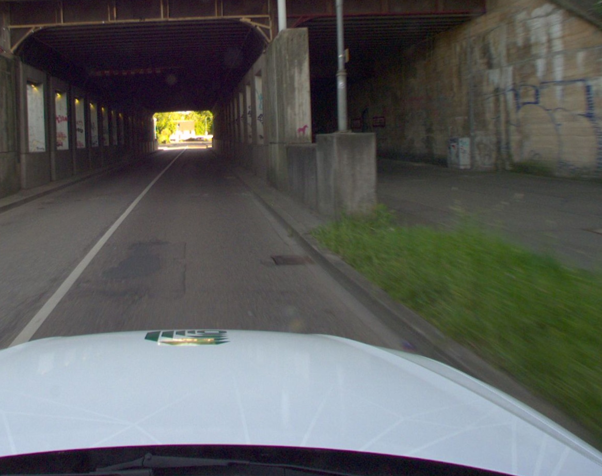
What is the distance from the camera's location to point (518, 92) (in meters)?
14.3

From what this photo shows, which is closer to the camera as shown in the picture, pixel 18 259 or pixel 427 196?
pixel 18 259

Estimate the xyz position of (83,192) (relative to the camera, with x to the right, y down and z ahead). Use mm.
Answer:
(-6413, -1183, 13905)

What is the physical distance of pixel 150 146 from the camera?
52.0 meters

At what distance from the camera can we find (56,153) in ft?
54.3

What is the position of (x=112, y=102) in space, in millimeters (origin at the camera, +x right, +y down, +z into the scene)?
(-11498, -7954, 28314)

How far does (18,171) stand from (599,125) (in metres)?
14.1

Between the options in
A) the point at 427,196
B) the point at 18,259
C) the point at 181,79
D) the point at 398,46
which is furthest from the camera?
the point at 181,79

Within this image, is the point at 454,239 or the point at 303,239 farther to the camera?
the point at 303,239

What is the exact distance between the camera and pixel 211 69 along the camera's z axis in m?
23.5

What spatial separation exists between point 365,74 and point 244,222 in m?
17.0

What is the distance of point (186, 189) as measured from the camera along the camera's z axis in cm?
1447

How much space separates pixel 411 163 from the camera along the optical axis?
1923 cm

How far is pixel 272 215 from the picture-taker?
10035 millimetres

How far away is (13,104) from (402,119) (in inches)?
596

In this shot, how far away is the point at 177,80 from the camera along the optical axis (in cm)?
2454

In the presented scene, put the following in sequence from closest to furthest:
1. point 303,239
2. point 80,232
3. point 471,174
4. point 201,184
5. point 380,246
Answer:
point 380,246, point 303,239, point 80,232, point 471,174, point 201,184

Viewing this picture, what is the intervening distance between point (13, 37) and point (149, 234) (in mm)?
9227

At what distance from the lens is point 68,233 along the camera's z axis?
7.96m

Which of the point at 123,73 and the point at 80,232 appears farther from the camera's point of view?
the point at 123,73

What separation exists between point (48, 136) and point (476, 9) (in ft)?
45.6

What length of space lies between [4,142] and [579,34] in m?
13.9

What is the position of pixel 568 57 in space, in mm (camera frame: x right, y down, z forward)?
(5824, -4086, 12461)
